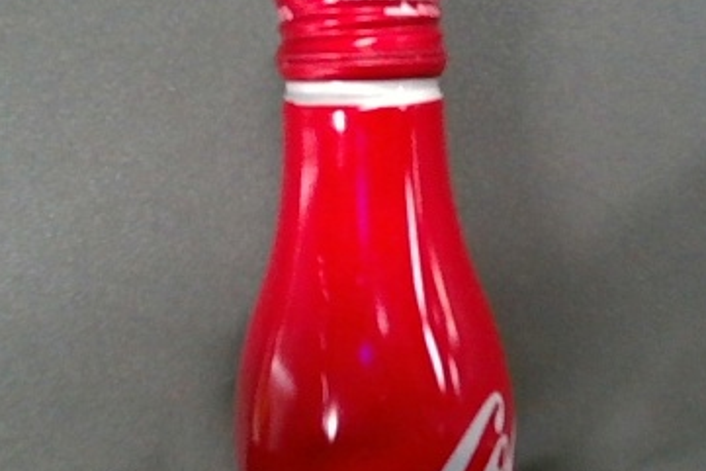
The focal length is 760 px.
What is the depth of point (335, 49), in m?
0.118
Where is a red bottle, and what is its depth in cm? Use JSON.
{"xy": [376, 403], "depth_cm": 12.0}
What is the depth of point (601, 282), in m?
0.161
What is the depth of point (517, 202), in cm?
15.8
